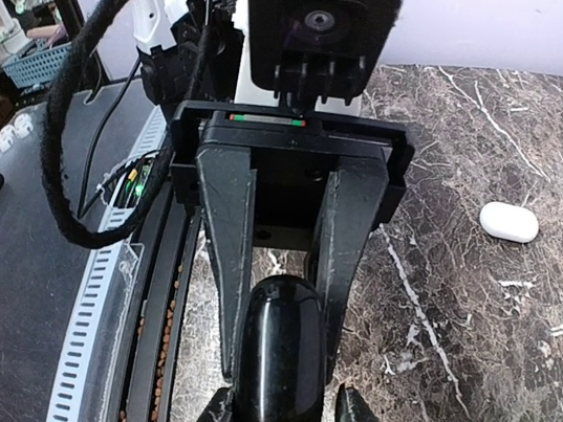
What is the distance between the camera and the spot at 437,205? 36.0 centimetres
I'd like the distance from the camera to the spot at 255,22. 7.9 centimetres
Is it the case that the spot at 515,98 is closer to the camera than the spot at 167,338? Yes or no? no
what's the real distance the spot at 437,205 to the spot at 167,338 30.3 centimetres
